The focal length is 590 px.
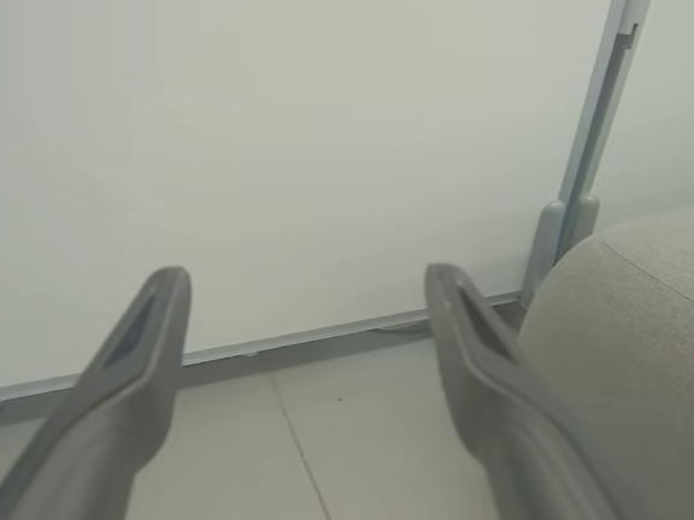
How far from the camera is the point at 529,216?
93.6 cm

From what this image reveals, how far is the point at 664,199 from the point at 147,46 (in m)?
0.90

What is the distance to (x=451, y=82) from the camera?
0.75 meters

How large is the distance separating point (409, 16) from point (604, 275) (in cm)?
36.3

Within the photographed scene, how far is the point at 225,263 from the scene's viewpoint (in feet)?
2.44

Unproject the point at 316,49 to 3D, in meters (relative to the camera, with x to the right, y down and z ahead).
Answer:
(-0.034, -0.237, 0.655)

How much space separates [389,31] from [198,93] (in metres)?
0.23

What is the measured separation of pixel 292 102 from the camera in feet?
2.21

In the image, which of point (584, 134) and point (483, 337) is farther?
point (584, 134)

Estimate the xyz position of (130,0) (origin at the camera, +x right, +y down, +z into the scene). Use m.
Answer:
(-0.209, -0.252, 0.551)

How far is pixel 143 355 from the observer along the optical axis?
3.28 inches

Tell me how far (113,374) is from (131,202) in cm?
61.5

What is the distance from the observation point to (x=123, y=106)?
598 mm

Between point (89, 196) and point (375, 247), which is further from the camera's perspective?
point (375, 247)

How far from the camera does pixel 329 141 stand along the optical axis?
0.72m

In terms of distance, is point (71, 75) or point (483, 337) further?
point (71, 75)

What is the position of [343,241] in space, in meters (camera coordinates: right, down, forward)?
(-0.004, -0.025, 0.806)

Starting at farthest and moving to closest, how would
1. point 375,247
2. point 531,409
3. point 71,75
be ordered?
point 375,247 → point 71,75 → point 531,409

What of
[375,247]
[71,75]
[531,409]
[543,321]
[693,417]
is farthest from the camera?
[375,247]

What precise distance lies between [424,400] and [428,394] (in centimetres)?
1.4

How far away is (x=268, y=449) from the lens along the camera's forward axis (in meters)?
0.77

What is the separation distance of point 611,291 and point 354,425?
0.39m

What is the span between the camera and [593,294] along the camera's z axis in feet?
1.96
